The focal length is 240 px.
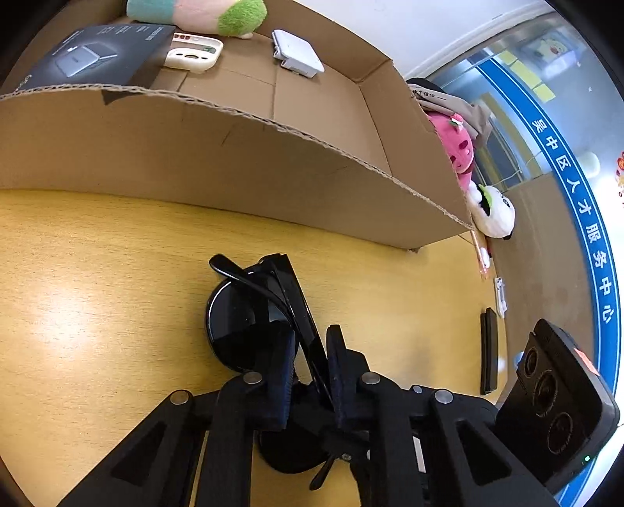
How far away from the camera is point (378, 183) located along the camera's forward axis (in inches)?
4.55

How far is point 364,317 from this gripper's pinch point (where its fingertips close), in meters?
0.071

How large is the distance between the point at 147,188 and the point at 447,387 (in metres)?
0.355

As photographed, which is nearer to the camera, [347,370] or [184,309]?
[347,370]

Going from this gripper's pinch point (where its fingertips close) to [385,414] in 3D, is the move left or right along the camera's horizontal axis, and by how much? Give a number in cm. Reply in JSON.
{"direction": "right", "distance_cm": 2.3}

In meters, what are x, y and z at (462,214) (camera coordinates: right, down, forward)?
(0.154, -0.054, 0.200)

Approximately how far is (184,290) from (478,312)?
1.551 feet

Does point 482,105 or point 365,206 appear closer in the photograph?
point 365,206

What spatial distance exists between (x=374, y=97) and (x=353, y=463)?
0.442 metres

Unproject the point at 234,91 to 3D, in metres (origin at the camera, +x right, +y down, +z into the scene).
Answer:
(-0.067, -0.161, 0.166)

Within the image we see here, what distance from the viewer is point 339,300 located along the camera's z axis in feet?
0.575

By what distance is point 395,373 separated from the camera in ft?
0.625

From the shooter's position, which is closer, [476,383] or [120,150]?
[120,150]

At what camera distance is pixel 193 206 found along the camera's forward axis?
0.428ft

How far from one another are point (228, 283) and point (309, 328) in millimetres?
49

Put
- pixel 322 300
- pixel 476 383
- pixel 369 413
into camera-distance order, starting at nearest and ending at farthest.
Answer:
pixel 369 413 < pixel 322 300 < pixel 476 383

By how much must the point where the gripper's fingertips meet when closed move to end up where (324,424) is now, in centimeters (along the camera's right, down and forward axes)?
(0.8, 4.4, -2.8)

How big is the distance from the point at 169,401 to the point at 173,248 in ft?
0.276

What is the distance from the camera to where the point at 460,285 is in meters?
0.336

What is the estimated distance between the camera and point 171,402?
0.062 metres

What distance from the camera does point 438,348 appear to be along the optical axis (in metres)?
0.244

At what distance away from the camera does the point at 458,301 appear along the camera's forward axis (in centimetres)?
31.3

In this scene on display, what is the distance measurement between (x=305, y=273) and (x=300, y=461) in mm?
126

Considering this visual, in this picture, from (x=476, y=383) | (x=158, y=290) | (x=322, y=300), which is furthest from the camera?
(x=476, y=383)

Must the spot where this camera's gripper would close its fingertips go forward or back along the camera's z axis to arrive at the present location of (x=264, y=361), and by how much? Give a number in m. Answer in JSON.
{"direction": "back", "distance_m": 0.040}

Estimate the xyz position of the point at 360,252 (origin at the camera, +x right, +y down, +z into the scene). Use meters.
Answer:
(0.046, -0.014, 0.205)

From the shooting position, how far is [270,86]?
0.641ft
